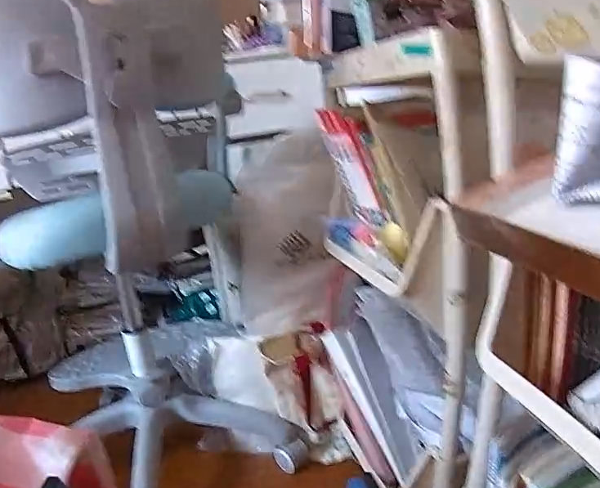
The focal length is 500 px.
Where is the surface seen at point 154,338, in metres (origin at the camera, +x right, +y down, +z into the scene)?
(-0.280, 0.179, 0.928)

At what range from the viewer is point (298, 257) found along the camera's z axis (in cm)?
82.5

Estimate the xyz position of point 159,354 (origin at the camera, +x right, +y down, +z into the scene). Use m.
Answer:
(-0.263, 0.205, 0.904)

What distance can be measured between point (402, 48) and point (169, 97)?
309 mm

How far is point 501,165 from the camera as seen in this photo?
39.7 cm

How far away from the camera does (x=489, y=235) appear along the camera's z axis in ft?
1.020

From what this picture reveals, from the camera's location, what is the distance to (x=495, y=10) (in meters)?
0.355

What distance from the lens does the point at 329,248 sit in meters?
0.738

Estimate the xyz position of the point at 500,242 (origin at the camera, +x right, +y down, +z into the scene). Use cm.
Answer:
(12.7, -0.6, 30.1)

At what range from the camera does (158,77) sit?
61.3cm

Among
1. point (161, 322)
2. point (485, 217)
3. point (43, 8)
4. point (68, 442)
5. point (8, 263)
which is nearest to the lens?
point (485, 217)

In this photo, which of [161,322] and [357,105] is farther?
[161,322]

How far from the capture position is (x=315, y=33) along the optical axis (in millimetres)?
648

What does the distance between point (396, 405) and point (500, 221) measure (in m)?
0.481

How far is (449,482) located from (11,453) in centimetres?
50.5

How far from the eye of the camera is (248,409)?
2.947ft

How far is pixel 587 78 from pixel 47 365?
57.77 inches

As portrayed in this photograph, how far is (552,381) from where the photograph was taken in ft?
1.346

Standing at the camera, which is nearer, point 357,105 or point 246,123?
point 357,105

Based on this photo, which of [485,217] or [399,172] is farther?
[399,172]

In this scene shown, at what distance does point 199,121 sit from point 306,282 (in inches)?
12.48

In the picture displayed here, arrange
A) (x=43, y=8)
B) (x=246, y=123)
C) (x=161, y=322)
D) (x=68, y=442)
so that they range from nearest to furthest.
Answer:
(x=68, y=442), (x=43, y=8), (x=246, y=123), (x=161, y=322)

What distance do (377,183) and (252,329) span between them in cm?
36.3
